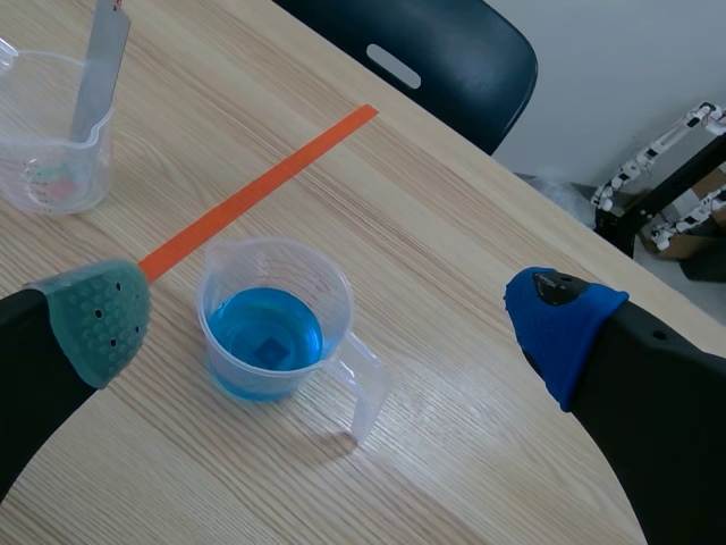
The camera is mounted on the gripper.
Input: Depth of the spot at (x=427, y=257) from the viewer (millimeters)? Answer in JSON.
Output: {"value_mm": 439}
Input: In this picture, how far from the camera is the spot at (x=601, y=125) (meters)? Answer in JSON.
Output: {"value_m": 1.448}
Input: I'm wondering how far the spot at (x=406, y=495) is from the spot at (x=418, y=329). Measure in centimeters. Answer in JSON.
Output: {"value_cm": 13.3}
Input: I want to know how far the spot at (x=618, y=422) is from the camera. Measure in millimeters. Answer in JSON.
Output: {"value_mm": 87}
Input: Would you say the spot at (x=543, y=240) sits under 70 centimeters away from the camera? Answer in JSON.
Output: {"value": true}
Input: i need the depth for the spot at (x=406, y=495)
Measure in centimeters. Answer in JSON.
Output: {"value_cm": 31.4}
